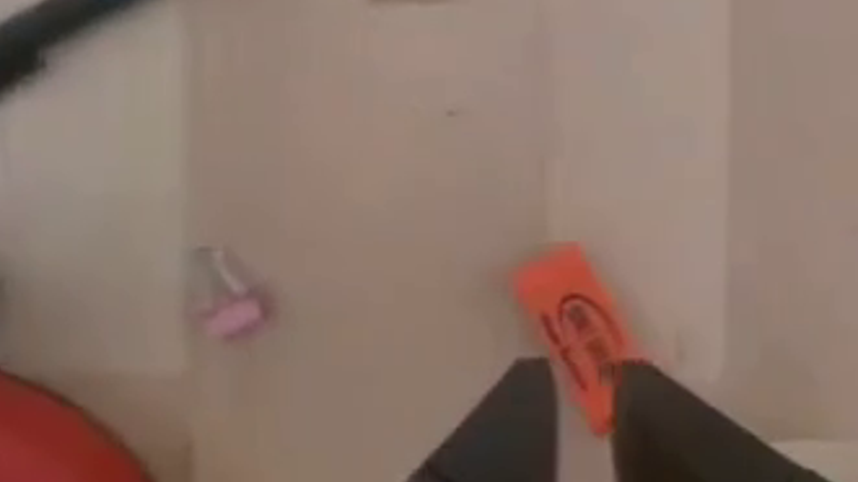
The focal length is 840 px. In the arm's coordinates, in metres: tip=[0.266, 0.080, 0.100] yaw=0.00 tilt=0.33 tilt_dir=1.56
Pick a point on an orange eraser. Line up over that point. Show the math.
Orange eraser: pixel (568, 304)
Where the gripper would land: (535, 309)
Error right in the image: about 0.009 m
Error up in the image: about 0.001 m
Image right, in the arm's axes = (cos(yaw), sin(yaw)) = (cos(0.00), sin(0.00)) = (1.000, 0.000)
Image up, in the arm's axes = (-sin(yaw), cos(yaw)) = (0.000, 1.000)
Move = error right * image right + error up * image up = 0.009 * (1.000, 0.000) + 0.001 * (0.000, 1.000) = (0.009, 0.001) m
Target = tip + move = (0.266, 0.080) + (0.009, 0.001) = (0.275, 0.081) m
Distance to move = sqrt(0.009^2 + 0.001^2) = 0.009 m
Lined up already (within 0.02 m)? 0.009 < 0.02, so yes
